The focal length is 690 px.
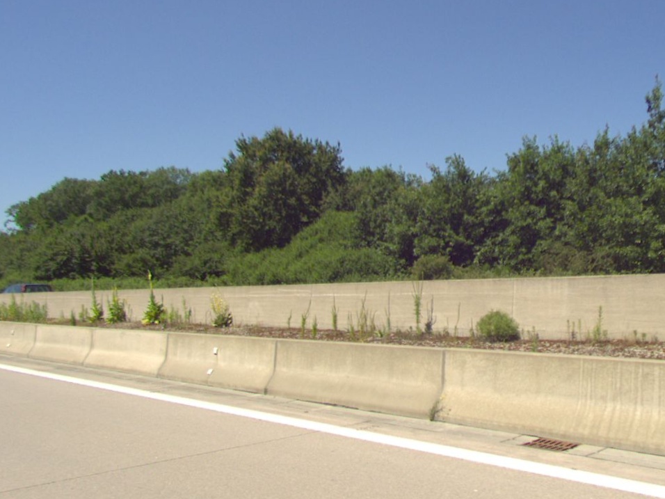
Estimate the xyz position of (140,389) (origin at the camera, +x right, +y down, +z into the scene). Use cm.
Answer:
(-315, 228, 1213)

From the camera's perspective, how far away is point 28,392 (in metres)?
12.1

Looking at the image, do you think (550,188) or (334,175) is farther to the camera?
(334,175)

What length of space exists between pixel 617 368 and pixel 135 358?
1043 centimetres

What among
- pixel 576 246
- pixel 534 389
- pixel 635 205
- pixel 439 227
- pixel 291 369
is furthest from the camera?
pixel 439 227

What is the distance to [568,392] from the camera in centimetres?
679

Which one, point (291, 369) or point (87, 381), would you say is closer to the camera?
point (291, 369)

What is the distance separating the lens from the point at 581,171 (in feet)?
121

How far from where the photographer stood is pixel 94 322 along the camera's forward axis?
717 inches

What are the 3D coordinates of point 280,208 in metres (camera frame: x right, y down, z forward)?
(-4.45, -3.59, 64.66)

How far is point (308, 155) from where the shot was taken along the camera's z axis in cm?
7021

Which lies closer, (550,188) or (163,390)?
(163,390)

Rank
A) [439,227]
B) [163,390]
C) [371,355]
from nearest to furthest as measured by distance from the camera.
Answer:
[371,355], [163,390], [439,227]

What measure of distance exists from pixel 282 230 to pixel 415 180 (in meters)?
18.5

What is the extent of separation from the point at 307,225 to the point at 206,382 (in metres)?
55.1

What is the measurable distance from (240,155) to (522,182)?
39.3 meters

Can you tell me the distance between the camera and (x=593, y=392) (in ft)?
21.4

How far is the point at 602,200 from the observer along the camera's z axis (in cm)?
3333

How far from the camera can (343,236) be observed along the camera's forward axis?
54318mm

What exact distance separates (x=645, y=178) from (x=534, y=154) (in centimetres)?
990

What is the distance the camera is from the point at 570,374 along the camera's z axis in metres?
6.82

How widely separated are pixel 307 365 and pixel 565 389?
439cm

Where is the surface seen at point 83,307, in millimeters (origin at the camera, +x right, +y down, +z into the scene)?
(-7487, 1778, 22758)
